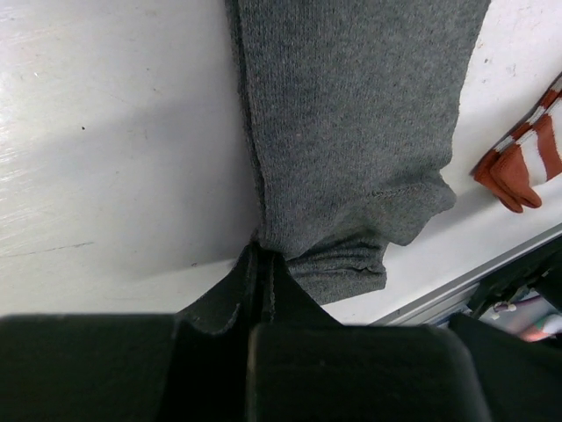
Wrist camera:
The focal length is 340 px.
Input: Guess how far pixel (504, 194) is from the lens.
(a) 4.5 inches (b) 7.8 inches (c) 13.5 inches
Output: b
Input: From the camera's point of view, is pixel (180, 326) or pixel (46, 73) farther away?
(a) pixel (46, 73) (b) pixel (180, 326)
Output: a
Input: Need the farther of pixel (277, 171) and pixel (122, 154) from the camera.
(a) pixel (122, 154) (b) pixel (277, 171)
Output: b
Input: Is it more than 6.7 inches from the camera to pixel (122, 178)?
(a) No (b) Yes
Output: a
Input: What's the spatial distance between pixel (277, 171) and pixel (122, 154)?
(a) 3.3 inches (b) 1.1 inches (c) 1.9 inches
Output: c
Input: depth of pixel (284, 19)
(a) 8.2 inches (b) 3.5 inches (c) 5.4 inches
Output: b
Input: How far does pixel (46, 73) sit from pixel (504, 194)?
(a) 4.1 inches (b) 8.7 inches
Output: b
